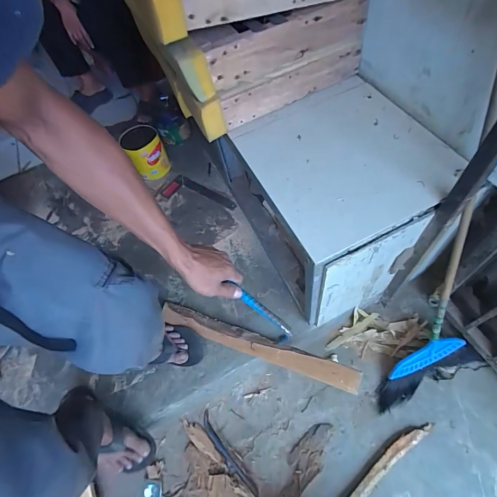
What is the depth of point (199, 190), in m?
1.17
